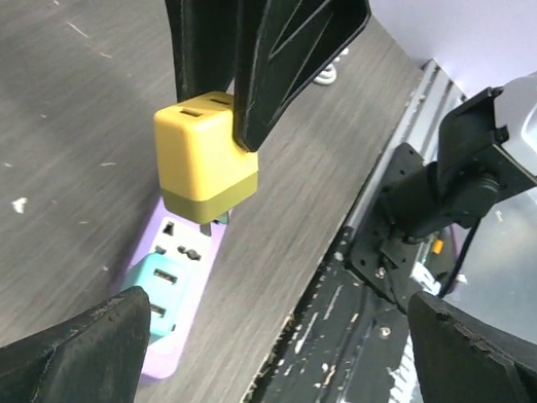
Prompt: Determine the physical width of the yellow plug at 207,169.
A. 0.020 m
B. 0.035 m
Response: B. 0.035 m

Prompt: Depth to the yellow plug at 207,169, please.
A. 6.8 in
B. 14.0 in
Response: A. 6.8 in

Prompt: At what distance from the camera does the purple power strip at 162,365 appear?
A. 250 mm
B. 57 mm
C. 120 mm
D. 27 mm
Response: A. 250 mm

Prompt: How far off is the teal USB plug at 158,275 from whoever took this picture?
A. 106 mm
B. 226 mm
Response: B. 226 mm

